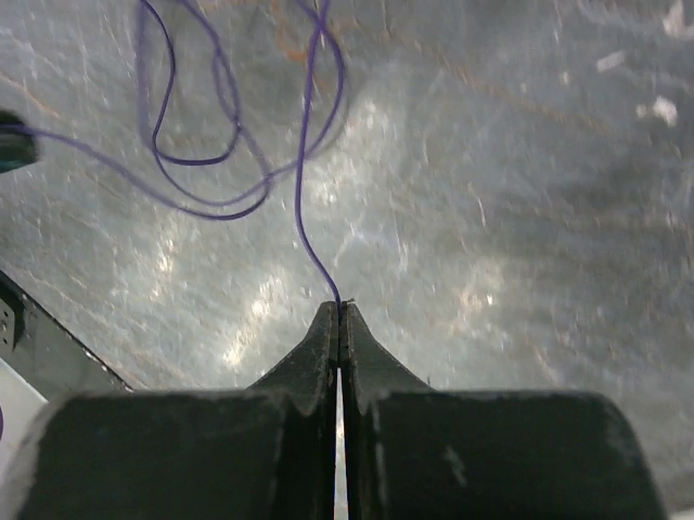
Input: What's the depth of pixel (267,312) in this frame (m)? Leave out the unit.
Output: 0.243
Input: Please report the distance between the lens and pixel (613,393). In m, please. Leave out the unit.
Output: 0.176
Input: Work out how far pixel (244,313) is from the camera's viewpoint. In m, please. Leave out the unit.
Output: 0.251
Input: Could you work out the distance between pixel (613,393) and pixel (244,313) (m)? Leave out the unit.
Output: 0.189
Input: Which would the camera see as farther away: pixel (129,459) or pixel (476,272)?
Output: pixel (476,272)
